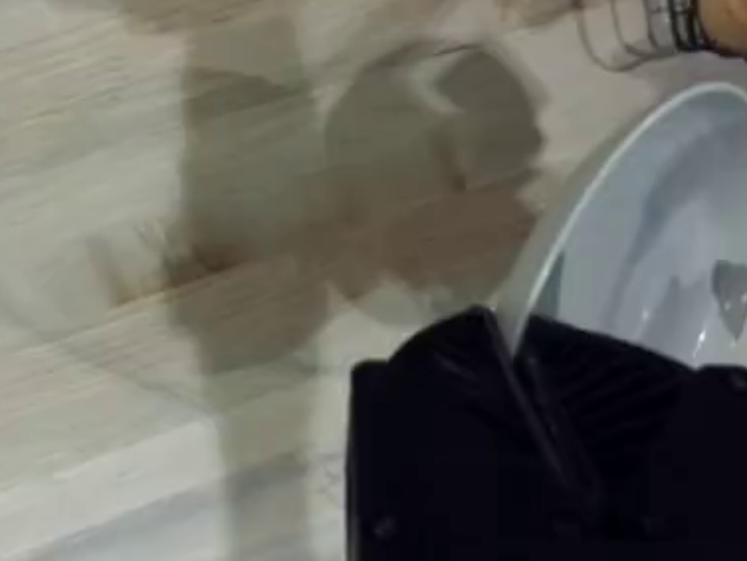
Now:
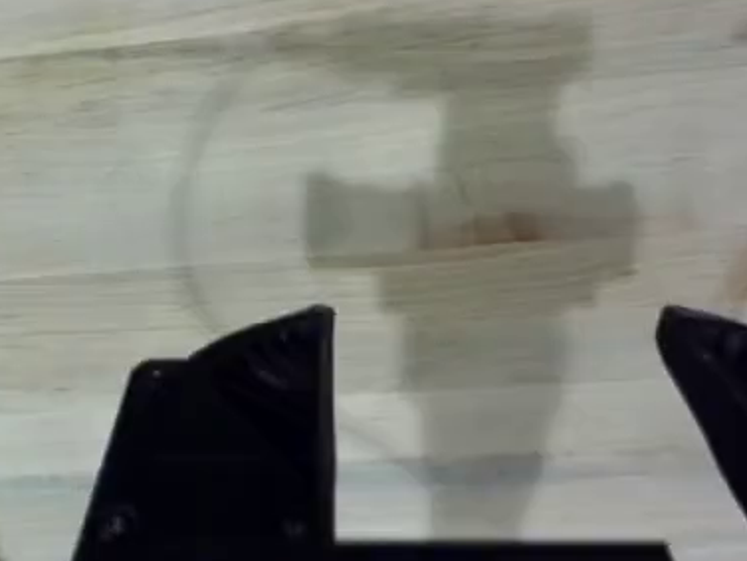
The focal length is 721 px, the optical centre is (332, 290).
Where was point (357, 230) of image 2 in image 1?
[50, 302]
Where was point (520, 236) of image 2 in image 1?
[212, 268]
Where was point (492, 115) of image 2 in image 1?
[153, 162]
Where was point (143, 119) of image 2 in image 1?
out of view
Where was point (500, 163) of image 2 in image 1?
[174, 205]
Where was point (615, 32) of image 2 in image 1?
[246, 63]
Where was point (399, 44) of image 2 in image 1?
[36, 110]
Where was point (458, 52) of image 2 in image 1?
[101, 108]
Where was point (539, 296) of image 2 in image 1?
[246, 317]
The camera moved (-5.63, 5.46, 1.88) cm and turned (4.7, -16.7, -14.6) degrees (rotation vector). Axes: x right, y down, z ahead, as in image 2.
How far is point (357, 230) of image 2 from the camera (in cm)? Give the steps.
Same point in image 1: (50, 302)
Lens distortion: small
Without the rotation = (50, 302) rotated by (-4.7, 16.7, 14.6) degrees = (269, 317)
Parallax in x = 269 - 357 = -88 px
Pixels from centre = 269 - 332 = -63 px
Depth = (focal length * move right - pixels from centre * move ahead) / parallax = (721 * (-5.63) - (-63) * 1.88) / (-88) = (-4059.23 - (-118.44)) / (-88) = -3940.79 / (-88) = 44.8 cm
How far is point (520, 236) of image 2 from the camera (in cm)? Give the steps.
Same point in image 1: (212, 268)
Lens distortion: small
Without the rotation = (212, 268) rotated by (-4.7, 16.7, 14.6) degrees = (423, 324)
Parallax in x = 423 - 520 = -97 px
Pixels from centre = 423 - 332 = 91 px
Depth = (focal length * move right - pixels from centre * move ahead) / parallax = (721 * (-5.63) - 91 * 1.88) / (-97) = (-4059.23 - 171.08) / (-97) = -4230.31 / (-97) = 43.6 cm
